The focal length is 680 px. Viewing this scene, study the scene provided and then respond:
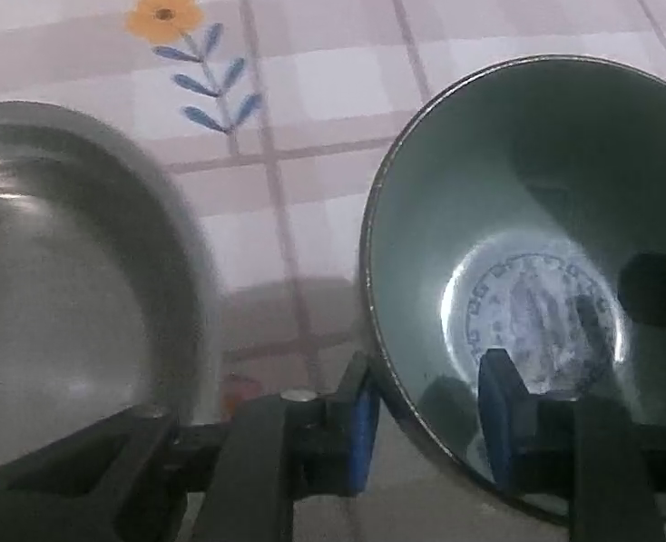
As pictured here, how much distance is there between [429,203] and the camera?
166mm

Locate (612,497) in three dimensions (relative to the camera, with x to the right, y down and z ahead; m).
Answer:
(0.031, 0.027, 0.071)

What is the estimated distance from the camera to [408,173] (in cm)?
15.5

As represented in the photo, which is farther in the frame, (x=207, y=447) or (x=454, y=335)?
(x=454, y=335)

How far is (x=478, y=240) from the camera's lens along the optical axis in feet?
0.589

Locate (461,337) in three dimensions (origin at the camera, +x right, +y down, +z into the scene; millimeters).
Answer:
(33, 17, 173)

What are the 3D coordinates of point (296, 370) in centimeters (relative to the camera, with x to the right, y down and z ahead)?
(-1.3, 3.5, 23.9)

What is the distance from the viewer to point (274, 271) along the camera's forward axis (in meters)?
0.253

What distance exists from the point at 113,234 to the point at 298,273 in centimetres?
7.0

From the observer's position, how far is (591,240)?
0.183 meters

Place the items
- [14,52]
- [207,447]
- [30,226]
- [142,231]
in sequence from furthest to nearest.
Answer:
[14,52] → [30,226] → [142,231] → [207,447]

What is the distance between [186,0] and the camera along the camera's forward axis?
0.984ft

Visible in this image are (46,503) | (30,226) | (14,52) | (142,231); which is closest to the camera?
(46,503)

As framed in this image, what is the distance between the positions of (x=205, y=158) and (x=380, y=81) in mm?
86

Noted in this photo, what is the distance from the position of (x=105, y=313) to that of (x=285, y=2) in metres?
0.169

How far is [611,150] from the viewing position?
169 millimetres

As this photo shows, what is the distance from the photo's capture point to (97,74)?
27.9 centimetres

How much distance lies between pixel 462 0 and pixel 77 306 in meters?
0.231

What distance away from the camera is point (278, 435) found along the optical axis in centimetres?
9.2

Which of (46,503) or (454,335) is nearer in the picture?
(46,503)

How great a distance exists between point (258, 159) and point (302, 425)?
182mm

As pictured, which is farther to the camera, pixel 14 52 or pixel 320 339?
pixel 14 52

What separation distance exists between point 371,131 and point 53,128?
0.430ft
